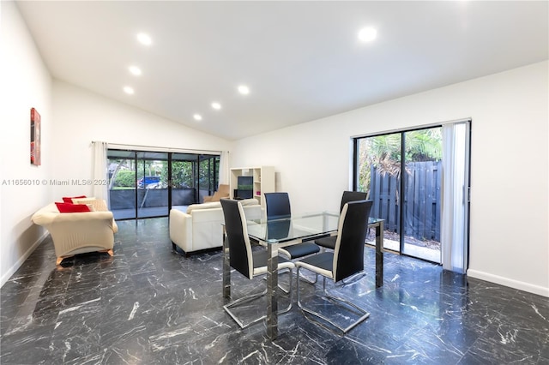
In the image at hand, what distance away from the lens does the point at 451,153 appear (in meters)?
3.13

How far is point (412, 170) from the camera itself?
3766 millimetres

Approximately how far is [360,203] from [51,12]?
14.3 feet

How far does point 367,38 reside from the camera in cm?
254

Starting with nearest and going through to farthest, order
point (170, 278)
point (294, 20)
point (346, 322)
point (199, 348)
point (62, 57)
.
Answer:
point (199, 348) < point (346, 322) < point (294, 20) < point (170, 278) < point (62, 57)

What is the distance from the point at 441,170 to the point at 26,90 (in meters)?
5.91

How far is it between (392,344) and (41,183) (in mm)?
5828

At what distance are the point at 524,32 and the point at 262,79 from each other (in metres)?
2.89

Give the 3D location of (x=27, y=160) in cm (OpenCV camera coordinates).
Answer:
(-355, -31, 354)

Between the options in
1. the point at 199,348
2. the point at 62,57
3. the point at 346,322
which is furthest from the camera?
the point at 62,57

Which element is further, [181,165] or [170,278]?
[181,165]

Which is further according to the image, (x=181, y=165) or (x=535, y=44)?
(x=181, y=165)

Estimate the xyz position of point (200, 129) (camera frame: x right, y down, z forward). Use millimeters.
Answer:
(-2228, -1584, 7426)

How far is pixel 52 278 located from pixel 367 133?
4720 mm

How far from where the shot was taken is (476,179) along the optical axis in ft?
9.71

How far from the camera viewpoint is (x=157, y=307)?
7.50 ft

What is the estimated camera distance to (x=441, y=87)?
3.21 meters

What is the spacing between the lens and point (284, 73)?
138 inches

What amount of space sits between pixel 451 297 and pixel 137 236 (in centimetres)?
509

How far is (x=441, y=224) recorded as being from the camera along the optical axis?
328cm

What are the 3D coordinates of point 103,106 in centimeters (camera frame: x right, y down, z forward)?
(-424, -188, 613)

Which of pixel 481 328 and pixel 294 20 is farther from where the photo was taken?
pixel 294 20

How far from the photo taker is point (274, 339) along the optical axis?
183 cm
